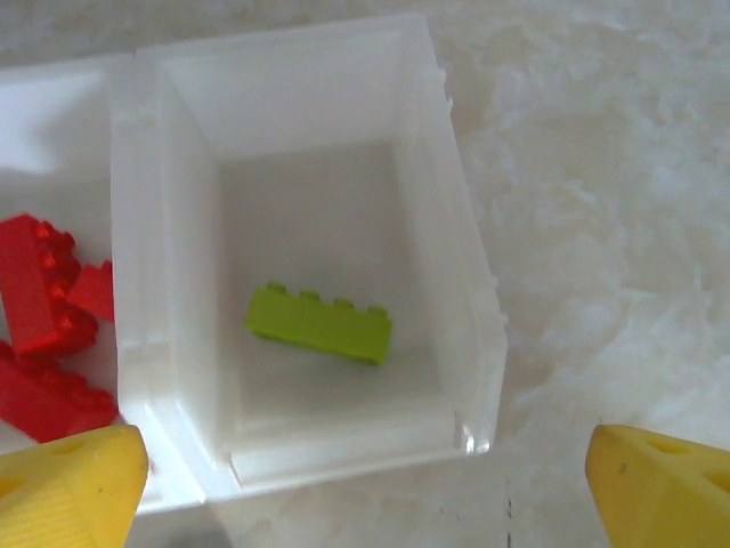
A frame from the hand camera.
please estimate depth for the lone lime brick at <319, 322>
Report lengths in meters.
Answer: 0.197 m
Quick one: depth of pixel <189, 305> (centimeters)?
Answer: 16.9 cm
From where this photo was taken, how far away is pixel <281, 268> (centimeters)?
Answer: 23.7 cm
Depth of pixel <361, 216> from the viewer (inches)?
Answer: 9.6 in
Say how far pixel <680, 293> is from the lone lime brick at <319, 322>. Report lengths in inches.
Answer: 7.5 in
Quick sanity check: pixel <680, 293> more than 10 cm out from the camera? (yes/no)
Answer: Yes
